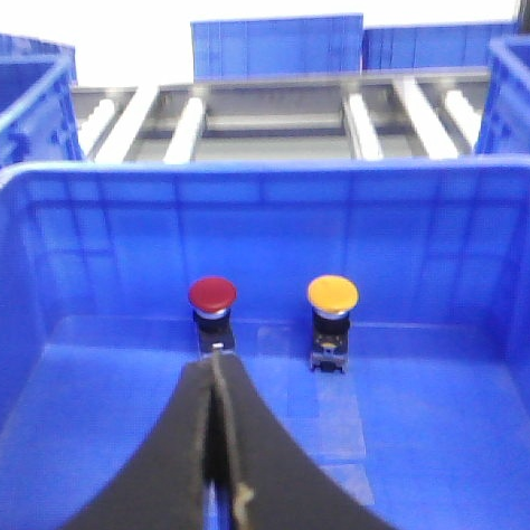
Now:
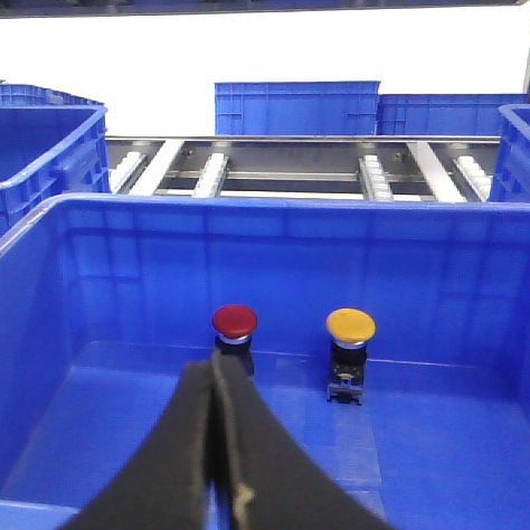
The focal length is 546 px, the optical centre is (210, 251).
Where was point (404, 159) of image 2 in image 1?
[389, 98]
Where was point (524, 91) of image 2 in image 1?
[514, 19]
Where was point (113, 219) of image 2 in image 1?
[78, 190]
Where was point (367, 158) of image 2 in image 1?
[351, 99]
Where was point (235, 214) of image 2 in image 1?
[207, 180]
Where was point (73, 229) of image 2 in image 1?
[35, 202]
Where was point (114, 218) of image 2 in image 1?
[79, 189]
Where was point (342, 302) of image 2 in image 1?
[324, 268]
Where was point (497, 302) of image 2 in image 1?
[485, 262]
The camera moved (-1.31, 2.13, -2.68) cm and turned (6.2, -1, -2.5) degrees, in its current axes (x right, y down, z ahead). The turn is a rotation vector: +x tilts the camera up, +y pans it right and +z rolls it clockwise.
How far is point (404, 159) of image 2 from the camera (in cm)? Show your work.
Match in image 1: (389, 98)
Lens distortion: small
Corrected for the turn = (389, 98) rotated by (-6.2, 1, 2.5) degrees = (400, 167)
Disparity in y = 167 - 159 = 8 px, too small to triangulate
Depth ≈ 88.4 cm
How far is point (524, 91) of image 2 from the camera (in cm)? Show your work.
Match in image 1: (514, 19)
Lens distortion: small
Corrected for the turn = (514, 19) rotated by (-6.2, 1, 2.5) degrees = (523, 97)
Disparity in y = 97 - 91 = 6 px, too small to triangulate
Depth ≈ 113.3 cm
